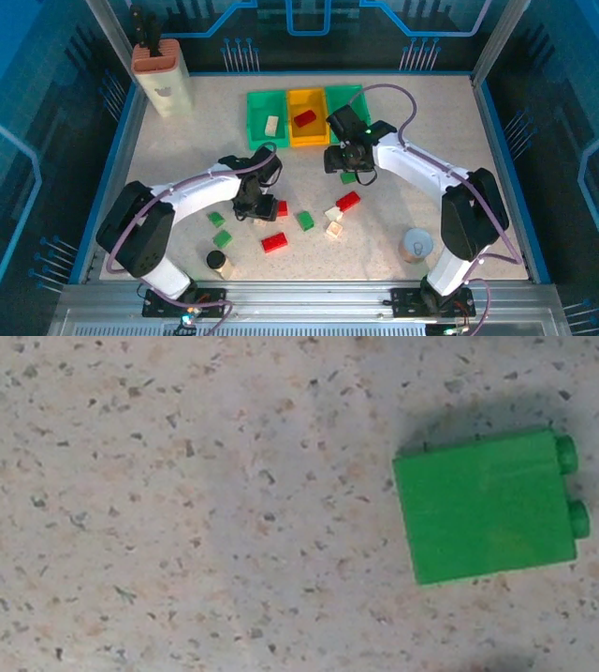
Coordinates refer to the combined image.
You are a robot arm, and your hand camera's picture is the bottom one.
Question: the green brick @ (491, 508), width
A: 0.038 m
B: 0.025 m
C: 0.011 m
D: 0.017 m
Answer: A: 0.038 m

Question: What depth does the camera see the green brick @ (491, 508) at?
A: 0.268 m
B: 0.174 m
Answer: B: 0.174 m

